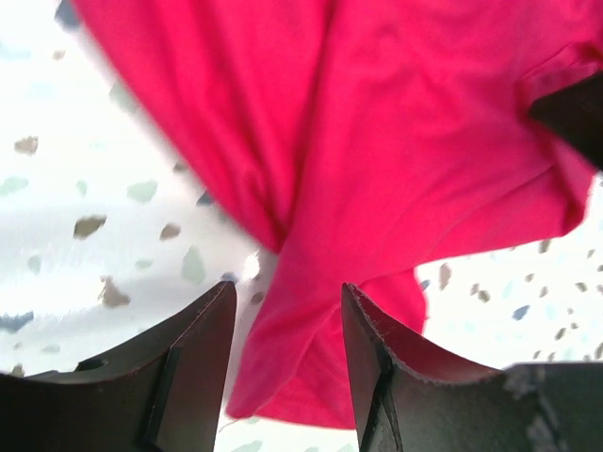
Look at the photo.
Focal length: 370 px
farther target (point (339, 204), point (568, 288)):
Point (568, 288).
range to point (540, 239):
29 centimeters.
point (528, 123) distance from lens:
26 centimeters.
